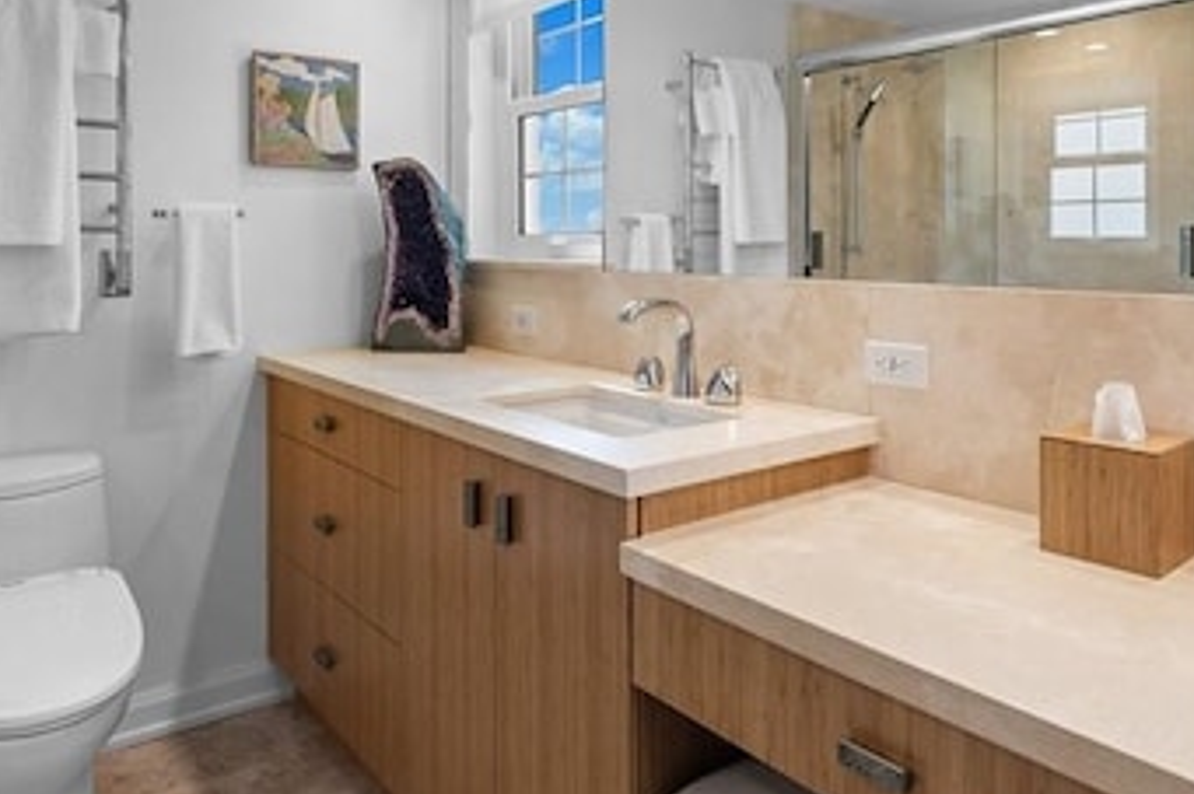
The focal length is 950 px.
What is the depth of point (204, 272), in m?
2.406
